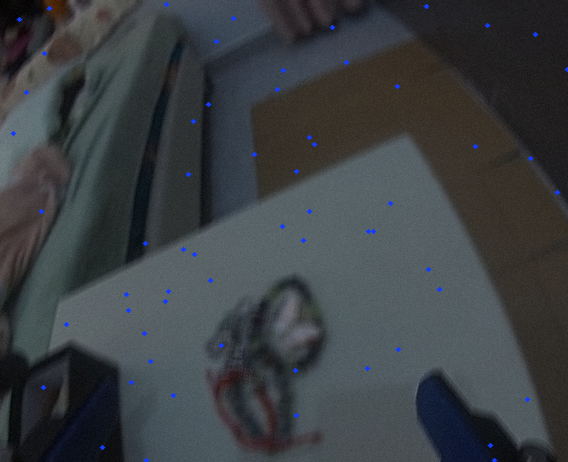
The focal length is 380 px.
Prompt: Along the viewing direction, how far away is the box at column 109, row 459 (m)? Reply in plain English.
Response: Around 0.23 m.

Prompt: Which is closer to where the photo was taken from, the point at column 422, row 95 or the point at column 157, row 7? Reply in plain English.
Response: It's the point at column 422, row 95.

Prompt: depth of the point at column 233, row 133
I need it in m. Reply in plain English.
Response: Depth: 1.33 m.

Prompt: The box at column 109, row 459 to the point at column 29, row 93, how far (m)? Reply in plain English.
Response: About 1.97 m, straight-line.

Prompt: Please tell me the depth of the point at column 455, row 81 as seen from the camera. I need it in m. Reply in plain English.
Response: Estimated at 0.99 m.

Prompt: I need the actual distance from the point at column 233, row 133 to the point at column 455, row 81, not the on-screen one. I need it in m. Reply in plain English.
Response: Close to 0.78 m.

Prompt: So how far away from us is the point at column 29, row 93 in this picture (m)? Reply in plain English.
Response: Somewhere near 1.54 m.

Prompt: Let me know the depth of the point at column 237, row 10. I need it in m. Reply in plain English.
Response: Somewhere near 1.49 m.

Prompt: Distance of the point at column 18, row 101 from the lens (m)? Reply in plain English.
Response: 1.55 m from the camera.

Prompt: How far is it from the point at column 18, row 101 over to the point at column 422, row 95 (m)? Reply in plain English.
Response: The distance is about 1.89 m.

